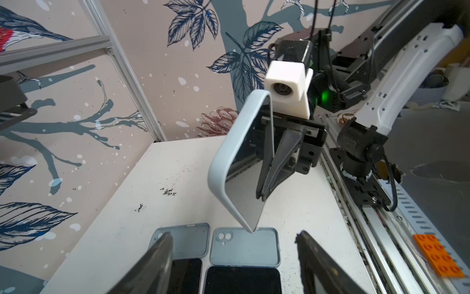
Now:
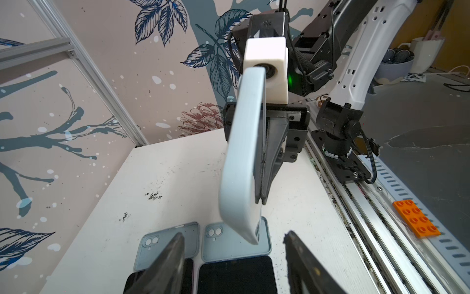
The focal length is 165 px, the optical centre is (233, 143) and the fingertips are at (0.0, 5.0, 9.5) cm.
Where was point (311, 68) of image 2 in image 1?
[345, 86]
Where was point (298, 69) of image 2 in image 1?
[331, 86]
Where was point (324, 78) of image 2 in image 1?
[357, 97]
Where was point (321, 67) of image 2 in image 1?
[355, 87]
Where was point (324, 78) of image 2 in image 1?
[357, 98]
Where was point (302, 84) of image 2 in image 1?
[334, 101]
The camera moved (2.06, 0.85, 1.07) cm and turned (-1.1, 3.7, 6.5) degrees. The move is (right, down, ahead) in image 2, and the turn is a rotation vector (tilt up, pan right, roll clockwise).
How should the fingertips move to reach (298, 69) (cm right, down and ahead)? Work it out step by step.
In image 1: (331, 86)
Lens distortion: small, but non-square pixels can throw off triangulation
Depth ≈ 24.5 cm
Right of the camera ≈ 9.5 cm
Down from the camera ≈ -10.3 cm
Offset = (right, down, depth) − fingertips = (9.5, -10.3, 24.5) − (0.0, 5.0, 9.5) = (9.5, -15.3, 15.0) cm
Between the fingers? no
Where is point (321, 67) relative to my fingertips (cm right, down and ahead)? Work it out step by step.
In image 1: (355, 87)
Lens distortion: small, but non-square pixels can throw off triangulation
Depth ≈ 25.3 cm
Right of the camera ≈ 13.4 cm
Down from the camera ≈ -10.9 cm
Offset = (right, down, depth) − fingertips = (13.4, -10.9, 25.3) − (0.0, 5.0, 9.5) = (13.4, -15.9, 15.8) cm
Between the fingers? no
